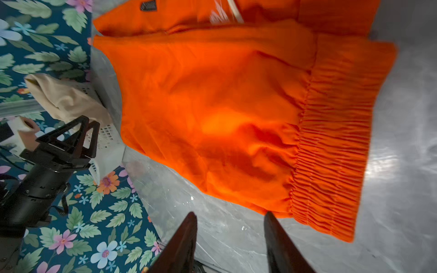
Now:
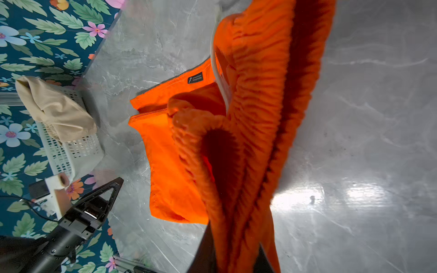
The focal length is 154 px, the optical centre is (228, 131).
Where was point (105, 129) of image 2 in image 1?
[120, 117]
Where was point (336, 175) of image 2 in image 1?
out of view
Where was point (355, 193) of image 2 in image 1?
out of view
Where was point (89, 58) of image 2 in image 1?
[89, 43]
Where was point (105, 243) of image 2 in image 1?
[147, 229]
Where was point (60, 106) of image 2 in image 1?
[71, 99]
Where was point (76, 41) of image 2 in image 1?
[68, 23]
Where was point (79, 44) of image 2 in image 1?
[71, 27]
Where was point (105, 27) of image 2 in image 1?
out of view
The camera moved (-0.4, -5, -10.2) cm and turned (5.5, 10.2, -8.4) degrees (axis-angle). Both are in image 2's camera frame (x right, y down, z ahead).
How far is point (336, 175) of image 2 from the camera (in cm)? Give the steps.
In image 1: out of view, so can't triangulate
Depth by eye ≈ 21.2 cm
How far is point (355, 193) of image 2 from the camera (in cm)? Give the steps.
In image 1: out of view, so can't triangulate
Depth by eye ≈ 20.4 cm
